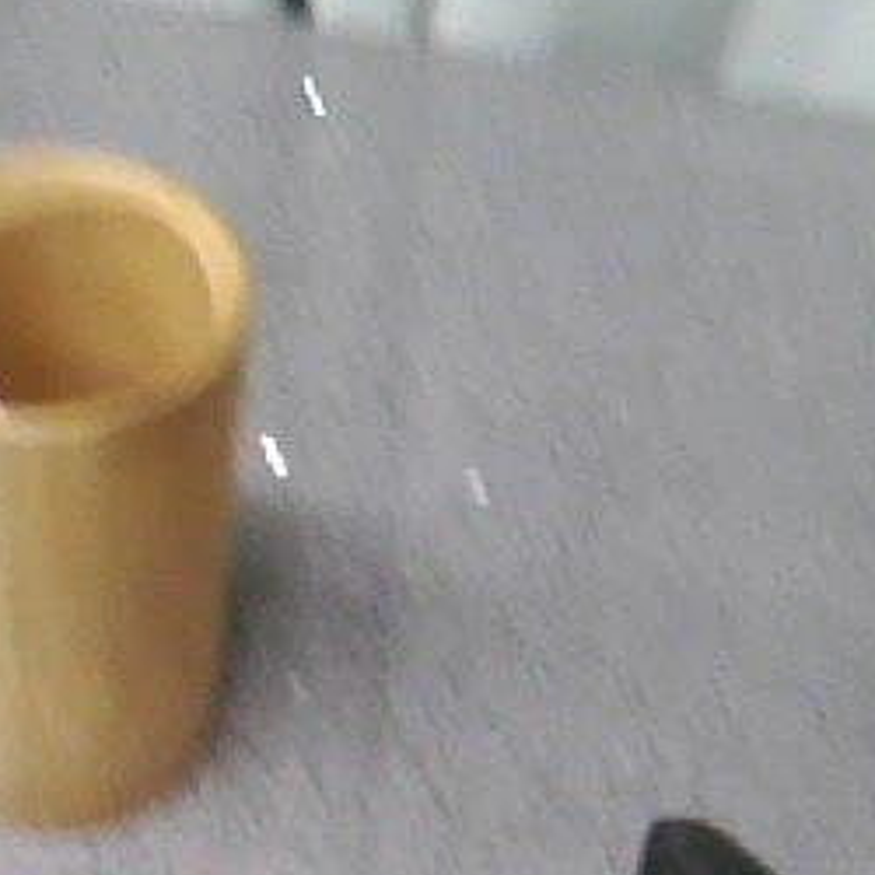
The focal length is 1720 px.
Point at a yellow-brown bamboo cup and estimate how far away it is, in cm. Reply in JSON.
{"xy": [50, 537], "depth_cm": 32.6}
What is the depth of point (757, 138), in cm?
61.5
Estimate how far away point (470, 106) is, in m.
0.617
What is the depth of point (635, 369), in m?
0.528
